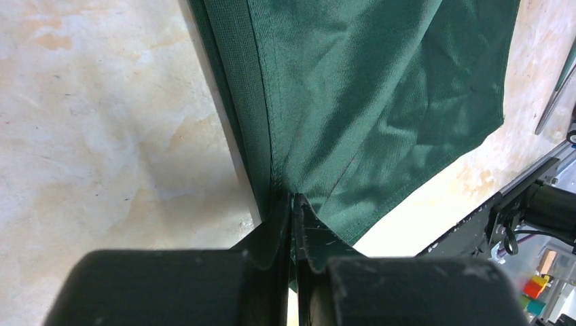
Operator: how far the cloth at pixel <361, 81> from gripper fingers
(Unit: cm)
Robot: 7.1
